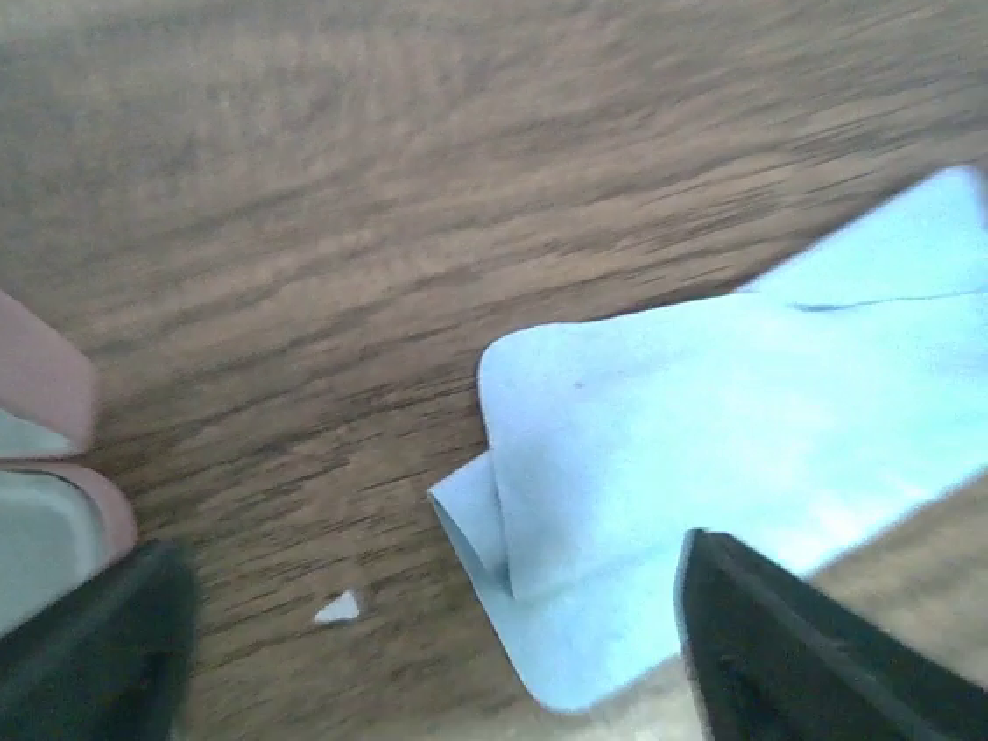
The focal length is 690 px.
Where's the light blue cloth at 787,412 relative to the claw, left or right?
right
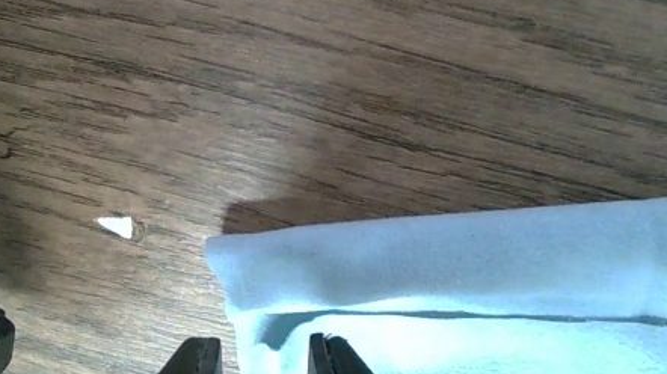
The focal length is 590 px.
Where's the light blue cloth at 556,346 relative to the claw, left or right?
right
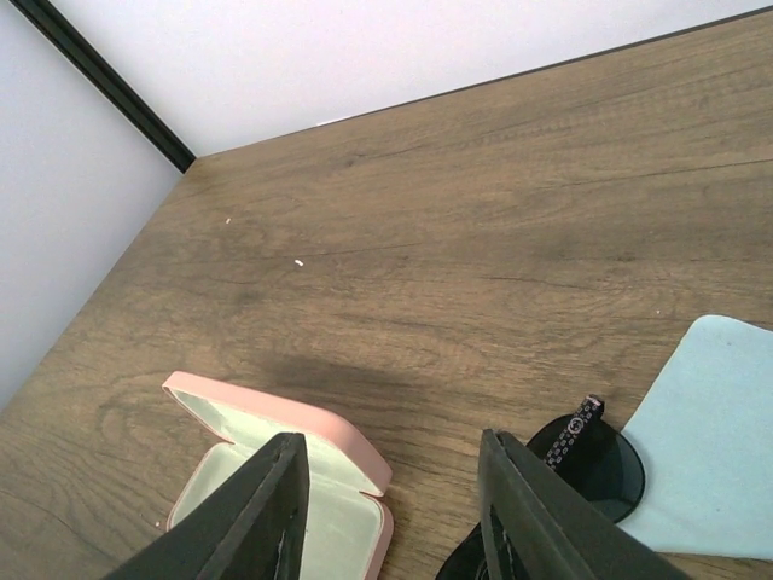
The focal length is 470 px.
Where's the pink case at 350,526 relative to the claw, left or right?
left
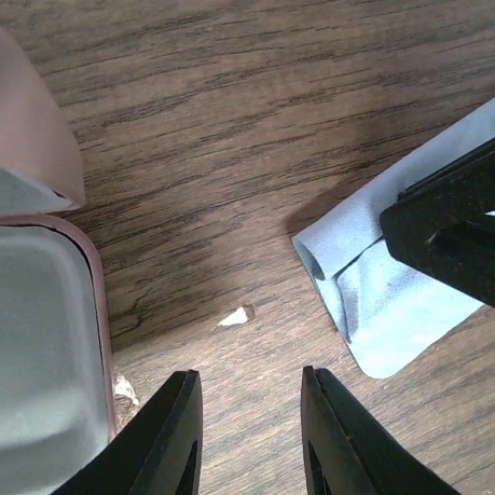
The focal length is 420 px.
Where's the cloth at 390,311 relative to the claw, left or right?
right
